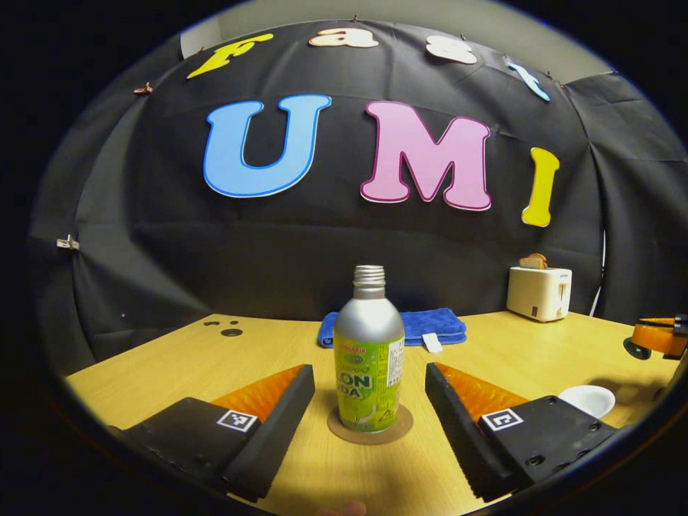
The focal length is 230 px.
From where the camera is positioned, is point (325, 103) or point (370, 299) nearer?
point (370, 299)

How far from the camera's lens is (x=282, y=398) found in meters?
0.103

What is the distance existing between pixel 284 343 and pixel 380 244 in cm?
32.9

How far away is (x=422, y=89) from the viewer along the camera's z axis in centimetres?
45.3

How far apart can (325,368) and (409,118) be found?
0.645 metres

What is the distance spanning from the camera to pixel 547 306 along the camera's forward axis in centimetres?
41.1

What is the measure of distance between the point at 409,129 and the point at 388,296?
1.566 ft

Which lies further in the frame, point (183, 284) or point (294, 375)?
point (183, 284)

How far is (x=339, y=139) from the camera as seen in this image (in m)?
0.467

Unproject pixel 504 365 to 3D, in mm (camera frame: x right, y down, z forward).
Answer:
(265, 209, 275)

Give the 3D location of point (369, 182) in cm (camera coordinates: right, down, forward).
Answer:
(5.4, -19.2, 48.5)

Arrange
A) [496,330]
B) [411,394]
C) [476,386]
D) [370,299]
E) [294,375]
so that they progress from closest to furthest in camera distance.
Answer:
[476,386]
[294,375]
[370,299]
[411,394]
[496,330]

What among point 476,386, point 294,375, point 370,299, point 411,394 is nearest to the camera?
point 476,386

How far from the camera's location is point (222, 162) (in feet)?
1.512

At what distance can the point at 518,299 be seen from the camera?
51.6 cm

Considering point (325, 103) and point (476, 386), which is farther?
point (325, 103)

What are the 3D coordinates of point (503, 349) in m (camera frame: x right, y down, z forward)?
(0.305, 0.204, 0.333)

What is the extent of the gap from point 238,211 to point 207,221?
9.5 centimetres

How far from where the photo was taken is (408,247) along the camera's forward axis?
52.7 cm

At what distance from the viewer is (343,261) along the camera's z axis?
530 mm

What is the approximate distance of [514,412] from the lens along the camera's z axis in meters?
0.056

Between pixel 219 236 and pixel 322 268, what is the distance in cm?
27.7

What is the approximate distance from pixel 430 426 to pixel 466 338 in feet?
0.934
